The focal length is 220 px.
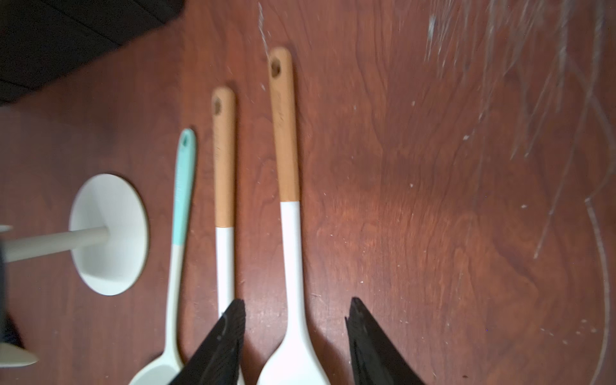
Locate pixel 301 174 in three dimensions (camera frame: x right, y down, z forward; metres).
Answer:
(0.004, -0.012, 0.189)

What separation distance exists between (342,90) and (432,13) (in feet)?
0.26

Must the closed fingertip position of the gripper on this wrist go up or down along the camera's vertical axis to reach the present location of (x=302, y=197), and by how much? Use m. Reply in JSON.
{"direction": "up", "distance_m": 0.044}

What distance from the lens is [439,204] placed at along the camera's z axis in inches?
6.18

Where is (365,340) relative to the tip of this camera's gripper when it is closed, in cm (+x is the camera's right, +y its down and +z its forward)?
(2.2, -0.4, -2.4)

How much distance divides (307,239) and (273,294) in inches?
2.32

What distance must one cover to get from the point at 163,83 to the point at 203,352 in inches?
10.30

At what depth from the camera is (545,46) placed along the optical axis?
0.459 feet

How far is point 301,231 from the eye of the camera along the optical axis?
189 mm

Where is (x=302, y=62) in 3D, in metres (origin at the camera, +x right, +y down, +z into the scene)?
(0.005, -0.104, 0.190)

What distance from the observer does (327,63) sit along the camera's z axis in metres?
0.18

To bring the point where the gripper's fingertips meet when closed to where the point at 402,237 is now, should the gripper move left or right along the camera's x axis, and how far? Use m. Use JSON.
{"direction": "right", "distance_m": 0.079}

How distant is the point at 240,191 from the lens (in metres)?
0.21

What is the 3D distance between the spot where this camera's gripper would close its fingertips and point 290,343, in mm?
112

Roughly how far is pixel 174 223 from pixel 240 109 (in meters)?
0.13

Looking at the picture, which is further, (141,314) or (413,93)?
(141,314)

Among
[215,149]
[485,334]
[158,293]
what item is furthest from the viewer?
[158,293]

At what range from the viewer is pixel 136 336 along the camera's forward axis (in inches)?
9.87

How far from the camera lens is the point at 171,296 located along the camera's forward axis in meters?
0.22

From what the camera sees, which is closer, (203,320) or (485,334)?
(485,334)

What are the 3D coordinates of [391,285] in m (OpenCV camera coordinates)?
(0.073, 0.069, 0.166)

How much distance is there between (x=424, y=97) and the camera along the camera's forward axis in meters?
0.16

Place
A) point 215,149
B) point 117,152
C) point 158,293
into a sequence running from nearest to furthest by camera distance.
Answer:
point 215,149 → point 158,293 → point 117,152

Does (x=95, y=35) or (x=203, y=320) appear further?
(x=95, y=35)

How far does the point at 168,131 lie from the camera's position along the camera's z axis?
237mm

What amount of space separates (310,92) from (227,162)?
3.69 inches

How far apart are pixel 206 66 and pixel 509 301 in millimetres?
310
